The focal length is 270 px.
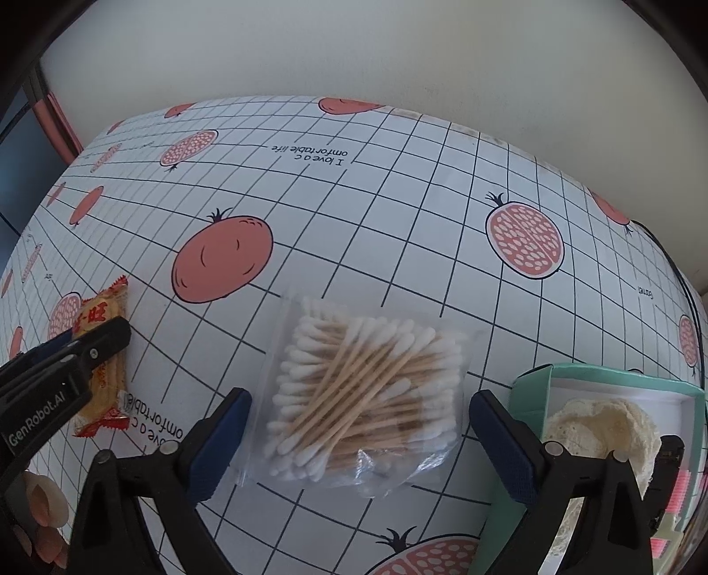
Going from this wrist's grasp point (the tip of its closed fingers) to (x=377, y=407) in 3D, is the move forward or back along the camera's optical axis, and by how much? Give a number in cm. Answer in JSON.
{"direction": "back", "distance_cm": 3.9}

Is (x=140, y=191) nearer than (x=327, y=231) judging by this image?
No

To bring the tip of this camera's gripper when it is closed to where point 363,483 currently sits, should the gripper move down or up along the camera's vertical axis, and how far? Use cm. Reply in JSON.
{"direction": "down", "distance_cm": 3.0}

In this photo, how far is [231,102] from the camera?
24.1 centimetres

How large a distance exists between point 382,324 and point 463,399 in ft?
0.176

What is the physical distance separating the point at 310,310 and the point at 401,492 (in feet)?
0.293

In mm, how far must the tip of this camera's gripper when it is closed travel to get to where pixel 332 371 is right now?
38

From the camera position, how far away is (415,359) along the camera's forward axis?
96 mm

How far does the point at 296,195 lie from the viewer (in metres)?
0.163

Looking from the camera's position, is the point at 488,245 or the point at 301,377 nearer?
the point at 301,377

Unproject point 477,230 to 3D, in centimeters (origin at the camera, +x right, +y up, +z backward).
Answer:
(7.3, 5.0, -15.2)

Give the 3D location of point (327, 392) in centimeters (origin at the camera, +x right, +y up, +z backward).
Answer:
(-1.1, -2.8, -9.3)

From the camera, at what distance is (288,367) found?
9.9 cm

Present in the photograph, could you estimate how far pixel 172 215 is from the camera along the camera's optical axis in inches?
6.41

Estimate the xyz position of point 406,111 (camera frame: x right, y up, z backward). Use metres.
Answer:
(0.046, 0.195, -0.210)

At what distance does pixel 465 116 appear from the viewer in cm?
24.3

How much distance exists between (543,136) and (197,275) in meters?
0.370

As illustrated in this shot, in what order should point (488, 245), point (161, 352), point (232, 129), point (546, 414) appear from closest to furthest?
point (546, 414) → point (161, 352) → point (488, 245) → point (232, 129)

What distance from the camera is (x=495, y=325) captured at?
12.8 centimetres

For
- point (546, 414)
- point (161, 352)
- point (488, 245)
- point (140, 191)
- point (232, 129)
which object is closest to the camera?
point (546, 414)

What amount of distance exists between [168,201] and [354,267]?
6.70 inches

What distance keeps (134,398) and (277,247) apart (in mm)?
125

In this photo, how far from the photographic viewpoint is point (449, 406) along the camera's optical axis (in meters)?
0.090

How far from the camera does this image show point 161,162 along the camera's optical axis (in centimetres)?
19.8

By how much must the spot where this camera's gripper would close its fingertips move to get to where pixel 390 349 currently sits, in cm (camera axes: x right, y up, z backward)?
(1.0, 2.3, 3.2)

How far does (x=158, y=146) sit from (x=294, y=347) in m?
0.326

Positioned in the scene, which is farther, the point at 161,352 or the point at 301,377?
the point at 161,352
